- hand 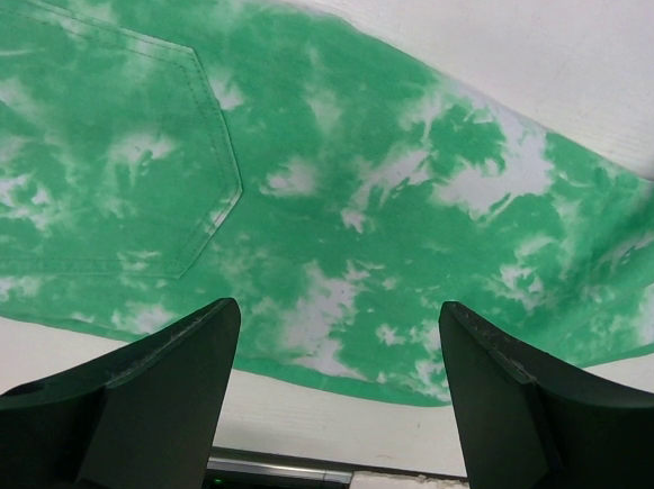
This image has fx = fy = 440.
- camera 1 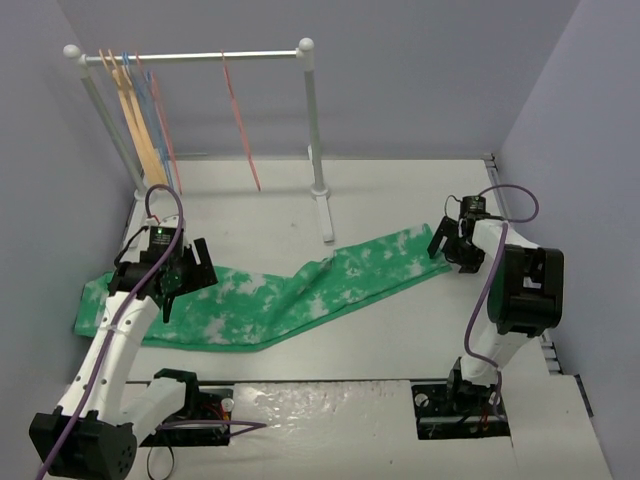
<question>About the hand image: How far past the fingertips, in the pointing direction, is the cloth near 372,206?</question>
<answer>12.4cm</answer>
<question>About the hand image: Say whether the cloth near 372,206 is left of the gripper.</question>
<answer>no</answer>
